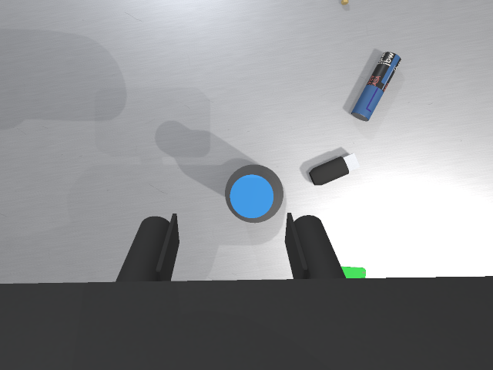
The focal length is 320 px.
Operator: How far away is the battery from the hand's fingertips? Answer in millimetres. Format: JSON
Robot: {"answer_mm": 253}
Operator: Can you tell how far the plug is from the camera? Answer in millimetres. Format: JSON
Robot: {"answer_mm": 311}
Operator: Along the gripper's axis, how far is the bottle ahead of the jaws? Answer in millimetres. Format: JSON
Robot: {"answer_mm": 95}
Operator: Work out how the tool tip must move in its own frame to touch pixel 186,21. Answer in millimetres. Format: JSON Count right and down and forward as positive.
Robot: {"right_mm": -47, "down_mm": -65, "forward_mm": 281}
